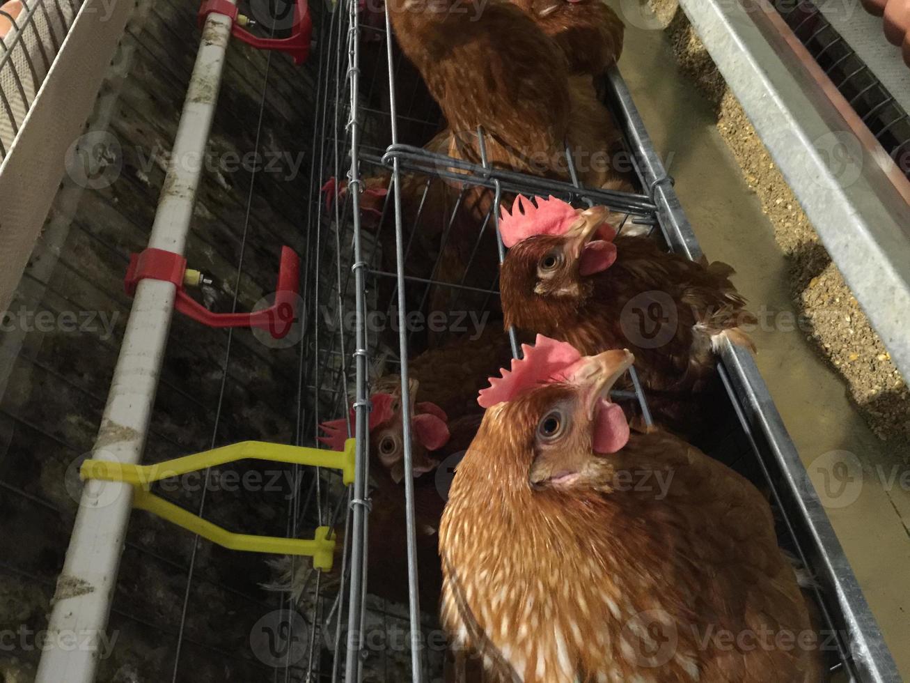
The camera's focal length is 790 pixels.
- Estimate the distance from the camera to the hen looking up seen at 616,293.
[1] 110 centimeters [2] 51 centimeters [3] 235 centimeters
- 2
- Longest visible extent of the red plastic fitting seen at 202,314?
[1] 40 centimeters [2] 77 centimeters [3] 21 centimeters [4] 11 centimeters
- 4
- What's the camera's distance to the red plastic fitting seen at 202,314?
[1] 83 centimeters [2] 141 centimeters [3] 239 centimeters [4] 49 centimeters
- 4
